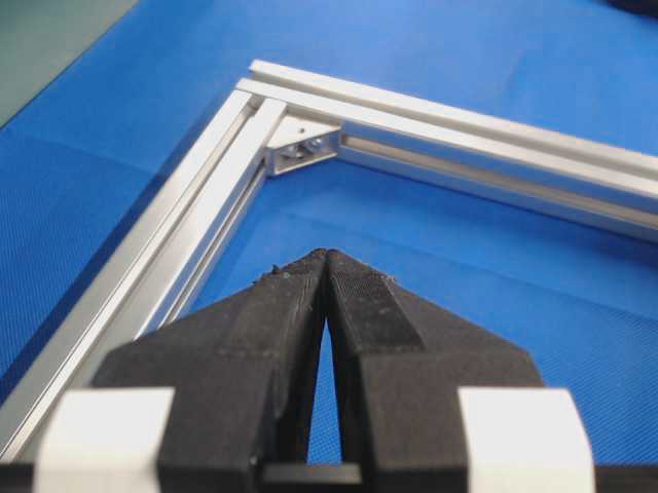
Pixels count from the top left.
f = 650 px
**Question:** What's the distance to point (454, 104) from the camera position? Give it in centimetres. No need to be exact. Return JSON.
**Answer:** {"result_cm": 37}

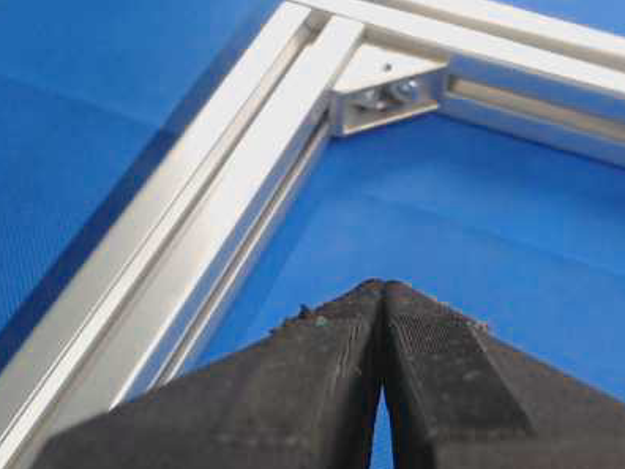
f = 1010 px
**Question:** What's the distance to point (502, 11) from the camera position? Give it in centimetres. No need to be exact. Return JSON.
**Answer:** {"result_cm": 33}

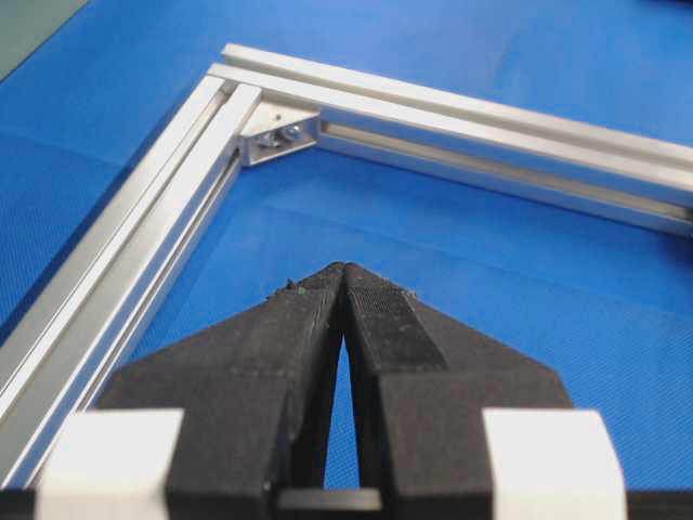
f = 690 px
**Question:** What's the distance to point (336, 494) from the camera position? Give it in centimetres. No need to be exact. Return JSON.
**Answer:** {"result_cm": 7}

